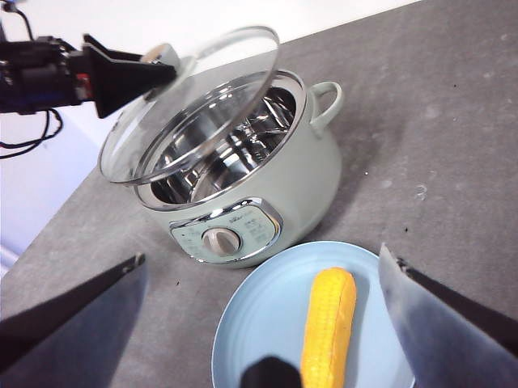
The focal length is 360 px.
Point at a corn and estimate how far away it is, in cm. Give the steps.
Position in the image: (330, 323)
Endpoints: (305, 325), (351, 331)
Size in pixels = √((351 − 305)² + (331 − 325)²) = 46 px
Physical size ≈ 4.1 cm
Distance = focal length × physical size ÷ size in pixels = 360 × 4.1 ÷ 46 = 32.1 cm
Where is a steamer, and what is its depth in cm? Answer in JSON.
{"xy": [299, 162], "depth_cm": 37.2}
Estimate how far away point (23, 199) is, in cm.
130.4
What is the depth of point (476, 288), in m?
0.314
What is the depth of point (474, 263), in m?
0.328
